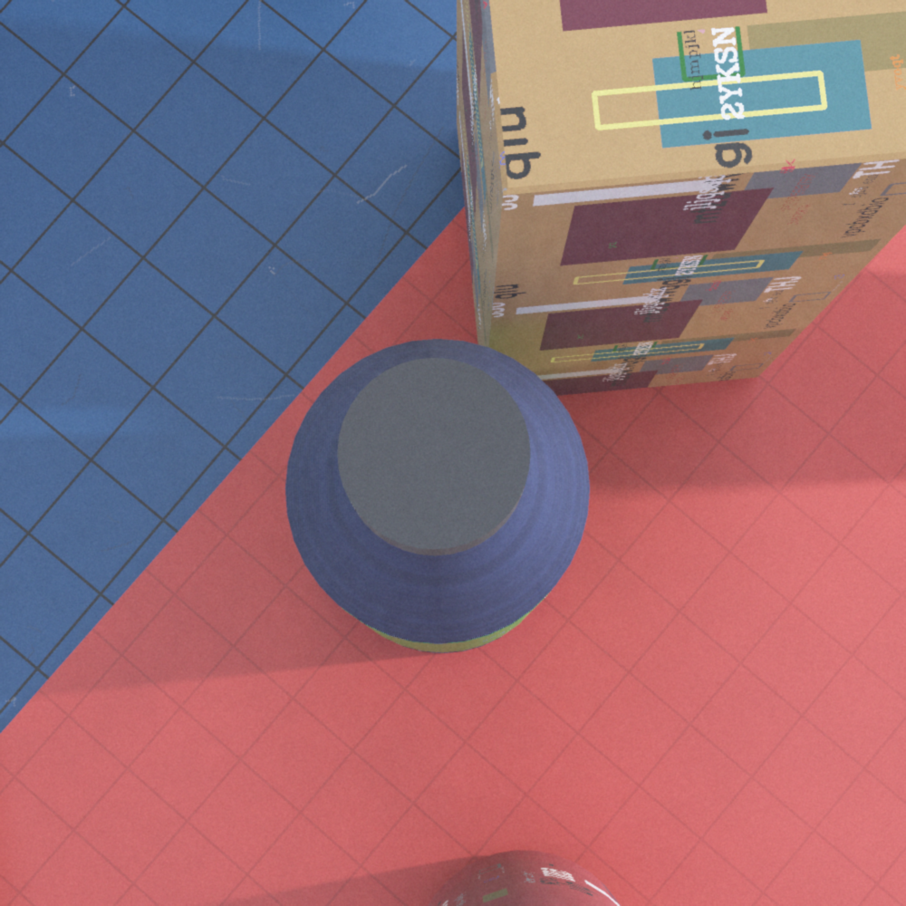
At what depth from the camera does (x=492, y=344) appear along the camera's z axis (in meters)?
0.36

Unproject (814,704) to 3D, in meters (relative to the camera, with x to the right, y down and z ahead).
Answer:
(0.088, 0.061, 0.421)

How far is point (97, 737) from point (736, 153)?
24.1 cm

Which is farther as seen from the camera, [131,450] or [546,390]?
[131,450]

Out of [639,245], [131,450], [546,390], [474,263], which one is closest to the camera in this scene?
[639,245]

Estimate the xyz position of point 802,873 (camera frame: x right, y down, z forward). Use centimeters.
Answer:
(8.4, 10.1, 41.6)

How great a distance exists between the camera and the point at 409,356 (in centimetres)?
31.0

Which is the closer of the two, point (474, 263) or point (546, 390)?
point (546, 390)

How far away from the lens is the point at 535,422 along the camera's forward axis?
30.1 cm

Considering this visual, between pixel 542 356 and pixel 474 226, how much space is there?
3.3 centimetres

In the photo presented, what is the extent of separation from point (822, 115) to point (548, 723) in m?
0.21

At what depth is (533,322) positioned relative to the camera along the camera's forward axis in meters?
0.34

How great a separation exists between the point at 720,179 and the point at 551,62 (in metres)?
0.03

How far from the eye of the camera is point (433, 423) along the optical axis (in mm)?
269

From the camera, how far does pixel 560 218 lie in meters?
0.27

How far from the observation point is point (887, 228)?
290 mm

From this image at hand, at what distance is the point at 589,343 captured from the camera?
0.37 metres

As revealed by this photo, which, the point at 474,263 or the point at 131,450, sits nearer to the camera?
the point at 474,263

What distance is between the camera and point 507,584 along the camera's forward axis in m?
0.30

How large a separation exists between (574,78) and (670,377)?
0.577 ft

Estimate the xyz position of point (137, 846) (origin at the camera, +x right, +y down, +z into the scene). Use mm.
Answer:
(-76, 95, 417)

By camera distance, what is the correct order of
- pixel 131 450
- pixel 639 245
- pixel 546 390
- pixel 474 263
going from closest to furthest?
pixel 639 245
pixel 546 390
pixel 474 263
pixel 131 450

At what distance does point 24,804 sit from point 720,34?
10.36 inches
